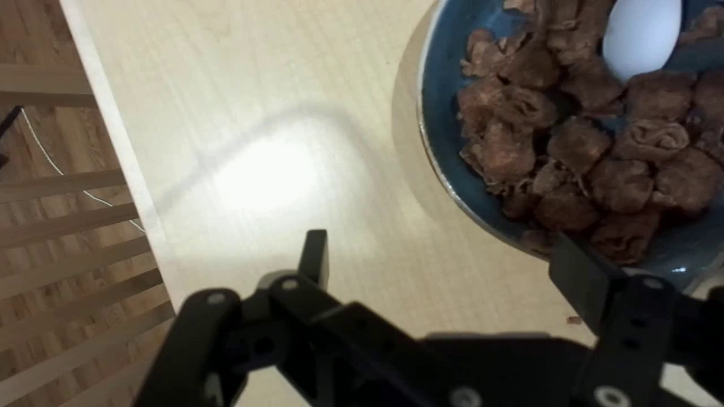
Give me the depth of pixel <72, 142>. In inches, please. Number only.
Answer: 55.5
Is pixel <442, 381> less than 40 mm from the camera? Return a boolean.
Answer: False
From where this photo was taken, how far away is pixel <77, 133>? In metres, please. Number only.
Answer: 1.396
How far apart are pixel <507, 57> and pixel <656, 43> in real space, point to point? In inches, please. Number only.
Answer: 2.8
